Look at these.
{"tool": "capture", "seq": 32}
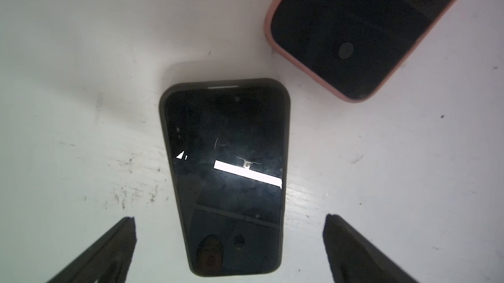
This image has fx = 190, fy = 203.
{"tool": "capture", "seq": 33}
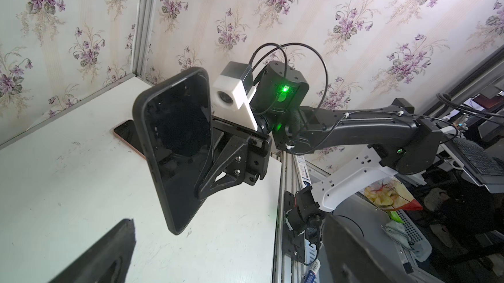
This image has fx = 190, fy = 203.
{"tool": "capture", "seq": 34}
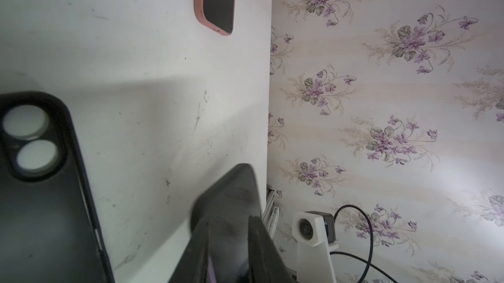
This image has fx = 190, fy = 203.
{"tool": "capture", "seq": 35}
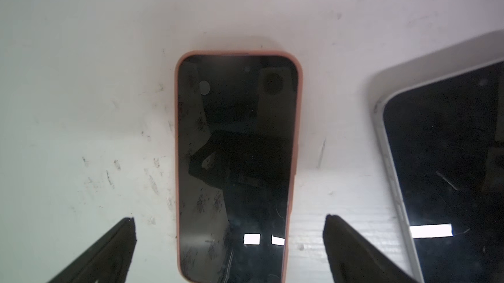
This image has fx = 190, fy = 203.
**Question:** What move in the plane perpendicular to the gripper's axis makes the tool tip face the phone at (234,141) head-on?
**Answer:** 0.2 centimetres right; 2.3 centimetres up

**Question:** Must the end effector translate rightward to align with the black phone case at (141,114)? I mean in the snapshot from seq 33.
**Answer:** no

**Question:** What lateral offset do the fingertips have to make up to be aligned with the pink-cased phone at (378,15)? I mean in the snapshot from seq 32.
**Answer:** 7.3 centimetres right

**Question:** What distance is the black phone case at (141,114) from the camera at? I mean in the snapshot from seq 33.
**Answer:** 12.4 centimetres

